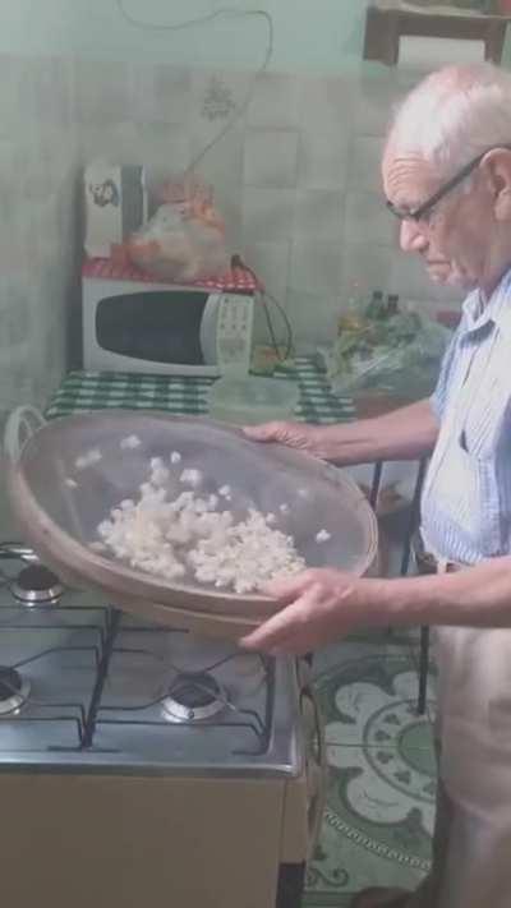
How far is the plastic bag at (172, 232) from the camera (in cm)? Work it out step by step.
Edges: (174, 180), (174, 282)
Actual size ≈ 23.8 cm
Size in pixels = 282 − 180 = 102 px
Focal length ≈ 920 px
Distance = focal length × actual size ÷ size in pixels = 920 × 23.8 ÷ 102 = 214.7 cm
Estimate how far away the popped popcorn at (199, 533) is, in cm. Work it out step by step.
Edges: (148, 468), (303, 567)
Actual size ≈ 20.6 cm
Size in pixels = √((303 − 148)² + (567 − 468)²) = 184 px
Distance = focal length × actual size ÷ size in pixels = 920 × 20.6 ÷ 184 = 103.0 cm
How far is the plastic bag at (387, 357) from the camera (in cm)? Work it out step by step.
Edges: (325, 351), (444, 351)
Actual size ≈ 27.9 cm
Size in pixels = 444 − 325 = 119 px
Distance = focal length × actual size ÷ size in pixels = 920 × 27.9 ÷ 119 = 215.7 cm
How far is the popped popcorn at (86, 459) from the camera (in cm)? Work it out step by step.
Edges: (75, 466), (101, 453)
Actual size ≈ 3.7 cm
Size in pixels = √((101 − 75)² + (466 − 453)²) = 29 px
Distance = focal length × actual size ÷ size in pixels = 920 × 3.7 ÷ 29 = 117.4 cm
